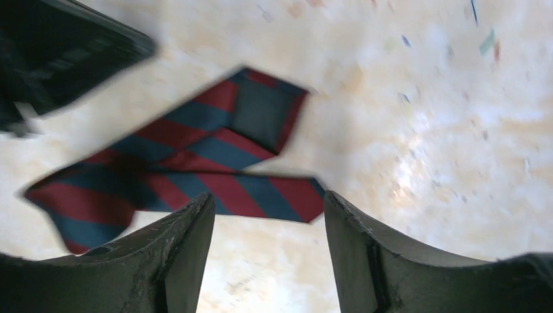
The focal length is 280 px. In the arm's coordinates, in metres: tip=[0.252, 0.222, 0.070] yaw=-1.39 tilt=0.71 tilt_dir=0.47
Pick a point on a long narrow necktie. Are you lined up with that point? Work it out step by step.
Long narrow necktie: pixel (183, 158)
Spot straight below the gripper: (290, 170)
Gap right in the image ≈ -0.083 m
Gap up in the image ≈ 0.006 m
Image right, in the arm's axes = (cos(yaw), sin(yaw)) = (cos(-1.39), sin(-1.39)) = (0.180, -0.984)
Image up, in the arm's axes = (-sin(yaw), cos(yaw)) = (0.984, 0.180)
Move = gap right × image right + gap up × image up = -0.083 × (0.180, -0.984) + 0.006 × (0.984, 0.180) = (-0.009, 0.083) m
New position = tip + move = (0.252, 0.222) + (-0.009, 0.083) = (0.243, 0.305) m
Distance to move = √((-0.009)² + 0.083²) = 0.083 m
Lined up (within 0.02 m)? 0.083 ≥ 0.02, so no
